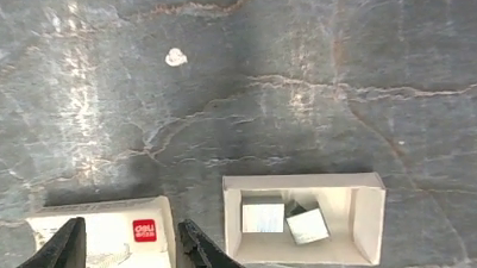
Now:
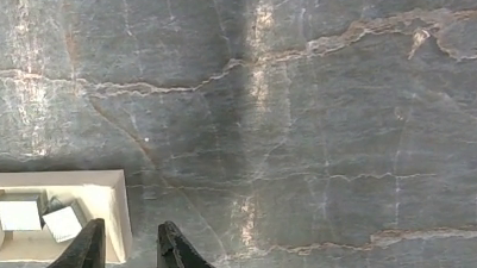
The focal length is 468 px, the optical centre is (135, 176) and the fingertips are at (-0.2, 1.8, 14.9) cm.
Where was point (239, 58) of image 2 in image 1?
out of view
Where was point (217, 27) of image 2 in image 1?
out of view
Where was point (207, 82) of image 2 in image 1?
[476, 86]
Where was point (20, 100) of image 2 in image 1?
[276, 105]
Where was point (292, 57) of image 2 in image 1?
out of view
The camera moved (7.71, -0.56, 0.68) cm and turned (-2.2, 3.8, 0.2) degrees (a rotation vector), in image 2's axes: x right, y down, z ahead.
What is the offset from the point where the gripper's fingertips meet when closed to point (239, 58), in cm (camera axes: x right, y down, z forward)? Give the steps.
In image 1: out of view, so can't triangulate
Estimated depth ≈ 14.4 cm
Right of the camera = (x − centre x) × depth ÷ focal length = (239 − 135) × 14.4 ÷ 468 = 3.2 cm
Down from the camera = (y − centre y) × depth ÷ focal length = (58 − 176) × 14.4 ÷ 468 = -3.6 cm
Offset = (right, down, depth) − fingertips = (3.2, -3.6, 14.4) − (-0.2, 1.8, 14.9) = (3.4, -5.4, -0.5) cm
Between the fingers? no
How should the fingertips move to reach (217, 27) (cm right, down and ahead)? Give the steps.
In image 1: out of view, so can't triangulate
Estimated depth ≈ 14.1 cm
Right of the camera = (x − centre x) × depth ÷ focal length = (217 − 135) × 14.1 ÷ 468 = 2.5 cm
Down from the camera = (y − centre y) × depth ÷ focal length = (27 − 176) × 14.1 ÷ 468 = -4.5 cm
Offset = (right, down, depth) − fingertips = (2.5, -4.5, 14.1) − (-0.2, 1.8, 14.9) = (2.7, -6.3, -0.8) cm
Between the fingers? no
